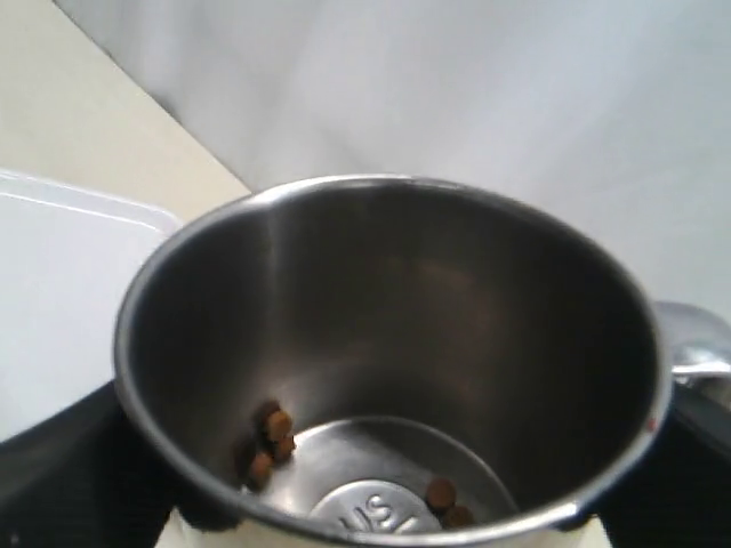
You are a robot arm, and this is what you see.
<question>Not the pixel distance, the real one: how far is the point at (348, 257) from the steel mug @ (388, 355)? Tell me briefly.</question>
<answer>It's about 2.8 cm.</answer>
<question>Could you work out the distance between the point at (408, 126) and the point at (400, 299)? Tell me briefly.</question>
<answer>34.4 cm or so.</answer>
<question>depth check: the point at (329, 41) vs the steel mug @ (388, 355), which is farther
Tell me briefly.</question>
<answer>It would be the point at (329, 41).</answer>
<question>is the point at (471, 395) further away than 9 cm from cam</question>
<answer>yes</answer>
<question>Which one's further back, the point at (695, 464) or the point at (521, 91)? Tell me briefly.</question>
<answer>The more distant is the point at (521, 91).</answer>
